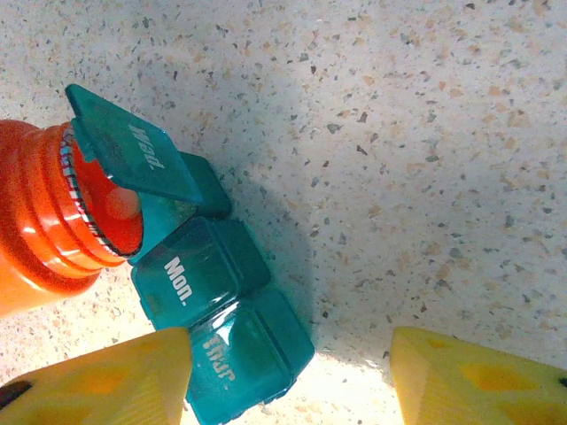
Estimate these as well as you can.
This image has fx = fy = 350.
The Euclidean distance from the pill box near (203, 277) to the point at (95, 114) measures 5 cm.
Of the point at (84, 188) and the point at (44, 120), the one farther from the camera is the point at (44, 120).
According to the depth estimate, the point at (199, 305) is 11 cm from the camera.
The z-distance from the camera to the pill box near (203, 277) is 11 cm.
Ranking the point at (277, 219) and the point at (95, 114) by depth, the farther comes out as the point at (277, 219).
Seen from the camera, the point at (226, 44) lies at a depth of 13 cm.
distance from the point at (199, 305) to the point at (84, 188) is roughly 5 cm
